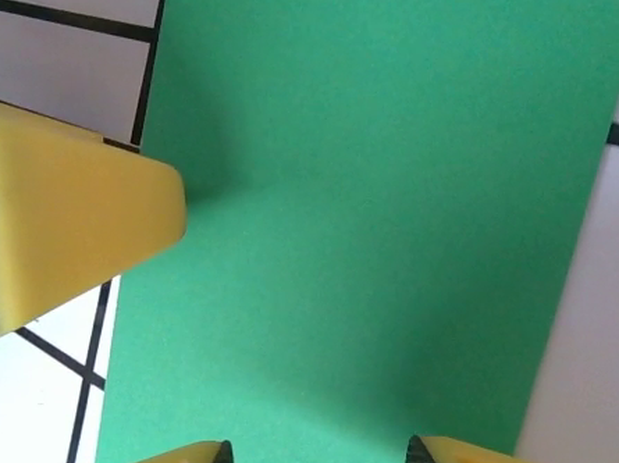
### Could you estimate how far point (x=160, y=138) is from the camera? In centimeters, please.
14.9 centimeters

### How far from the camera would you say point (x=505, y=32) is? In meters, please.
0.106 meters

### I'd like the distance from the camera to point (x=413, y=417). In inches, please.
4.5 inches

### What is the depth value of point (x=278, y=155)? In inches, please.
5.1 inches

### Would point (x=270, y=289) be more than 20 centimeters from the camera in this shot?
no

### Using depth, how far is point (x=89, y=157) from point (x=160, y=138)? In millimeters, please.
58 millimeters

